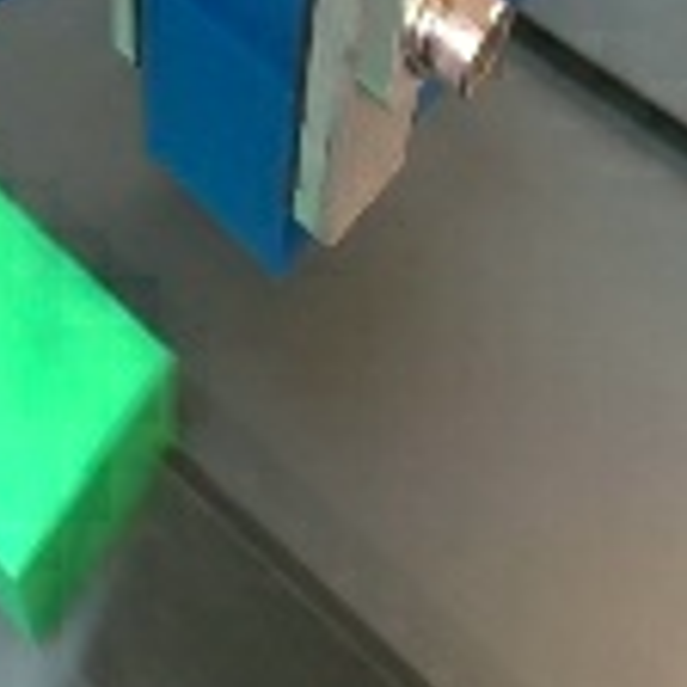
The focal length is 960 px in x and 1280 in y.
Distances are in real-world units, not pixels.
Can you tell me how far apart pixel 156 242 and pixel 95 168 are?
23 mm

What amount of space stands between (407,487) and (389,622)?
0.024m

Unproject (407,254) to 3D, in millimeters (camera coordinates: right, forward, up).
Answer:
(15, 243, 17)

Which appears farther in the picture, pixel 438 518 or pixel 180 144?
pixel 438 518

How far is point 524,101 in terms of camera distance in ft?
0.881

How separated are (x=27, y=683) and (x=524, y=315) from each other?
13.1 centimetres

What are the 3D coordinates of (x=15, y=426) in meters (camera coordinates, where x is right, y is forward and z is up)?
(-0.062, 0.176, -0.012)

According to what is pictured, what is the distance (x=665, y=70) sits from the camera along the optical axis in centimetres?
26.3

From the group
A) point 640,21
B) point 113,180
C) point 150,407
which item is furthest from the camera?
point 640,21

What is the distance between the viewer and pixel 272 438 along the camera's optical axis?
0.218 meters

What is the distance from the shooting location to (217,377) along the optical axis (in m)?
0.222

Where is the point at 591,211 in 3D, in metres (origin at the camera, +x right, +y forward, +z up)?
(0.062, 0.257, 0.026)

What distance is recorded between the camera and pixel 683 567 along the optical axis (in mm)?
222

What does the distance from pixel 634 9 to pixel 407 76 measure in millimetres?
154

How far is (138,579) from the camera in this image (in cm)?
17.5

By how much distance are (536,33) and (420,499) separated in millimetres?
116

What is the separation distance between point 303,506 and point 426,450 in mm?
30

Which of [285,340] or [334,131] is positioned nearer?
[334,131]

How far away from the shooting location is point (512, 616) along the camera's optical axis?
0.691 ft

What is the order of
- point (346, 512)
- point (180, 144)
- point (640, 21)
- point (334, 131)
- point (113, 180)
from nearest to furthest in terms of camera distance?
point (334, 131), point (180, 144), point (346, 512), point (113, 180), point (640, 21)

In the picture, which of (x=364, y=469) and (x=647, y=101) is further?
(x=647, y=101)

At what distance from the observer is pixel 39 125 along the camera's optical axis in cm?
24.2

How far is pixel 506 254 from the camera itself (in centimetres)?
24.7
